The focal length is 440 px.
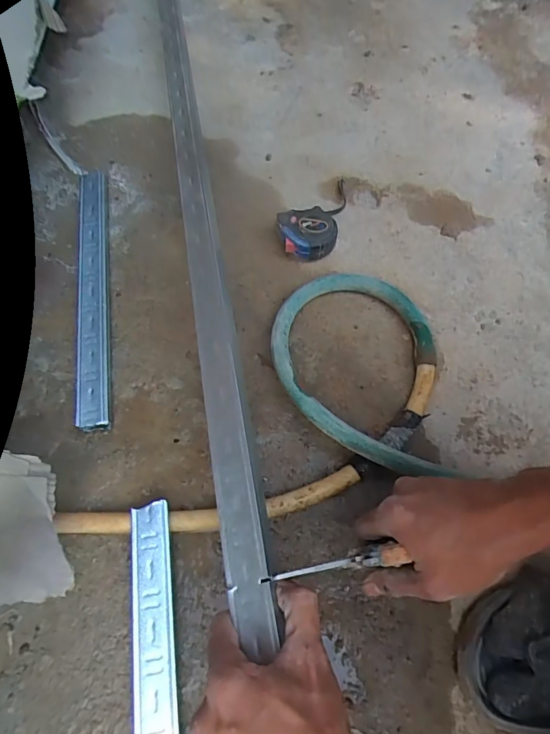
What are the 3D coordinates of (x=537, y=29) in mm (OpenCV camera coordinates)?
(523, -674, 873)

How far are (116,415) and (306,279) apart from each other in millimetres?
287

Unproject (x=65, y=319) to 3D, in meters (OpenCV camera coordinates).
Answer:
(-0.267, -0.061, 0.555)

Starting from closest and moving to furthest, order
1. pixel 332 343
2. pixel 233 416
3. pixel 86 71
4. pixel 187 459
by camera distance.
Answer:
pixel 233 416 → pixel 187 459 → pixel 332 343 → pixel 86 71

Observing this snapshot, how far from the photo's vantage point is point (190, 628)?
0.398 meters

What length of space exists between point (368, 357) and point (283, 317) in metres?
0.111

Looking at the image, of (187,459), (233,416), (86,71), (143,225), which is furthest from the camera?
(86,71)

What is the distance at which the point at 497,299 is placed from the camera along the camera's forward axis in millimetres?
559

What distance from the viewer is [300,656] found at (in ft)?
0.869

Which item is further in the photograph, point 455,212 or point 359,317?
point 455,212

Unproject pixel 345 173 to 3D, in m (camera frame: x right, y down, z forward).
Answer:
(0.109, -0.300, 0.679)

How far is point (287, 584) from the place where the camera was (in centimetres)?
30.4

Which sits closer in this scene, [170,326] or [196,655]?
[196,655]

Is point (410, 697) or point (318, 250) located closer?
point (410, 697)

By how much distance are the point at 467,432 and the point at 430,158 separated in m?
0.459

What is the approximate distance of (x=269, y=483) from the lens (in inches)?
18.09

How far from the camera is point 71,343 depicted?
53.5 centimetres

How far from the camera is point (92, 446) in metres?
0.475

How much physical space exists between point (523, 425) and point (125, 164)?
67.2 cm

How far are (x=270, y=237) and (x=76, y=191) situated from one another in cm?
31.3

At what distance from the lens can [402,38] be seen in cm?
87.3

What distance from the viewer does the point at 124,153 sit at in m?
0.702

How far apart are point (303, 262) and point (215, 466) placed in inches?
12.97
